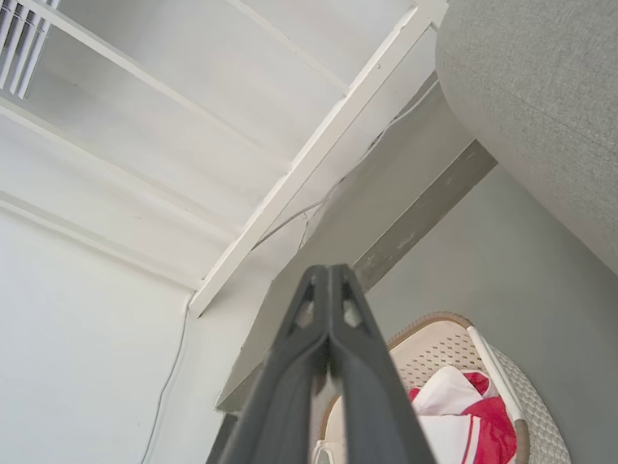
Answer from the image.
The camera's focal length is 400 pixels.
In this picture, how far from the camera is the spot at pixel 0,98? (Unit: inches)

27.8 inches.

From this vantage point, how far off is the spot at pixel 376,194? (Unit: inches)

34.2 inches.

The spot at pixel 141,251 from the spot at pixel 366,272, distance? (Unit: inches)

21.2 inches.

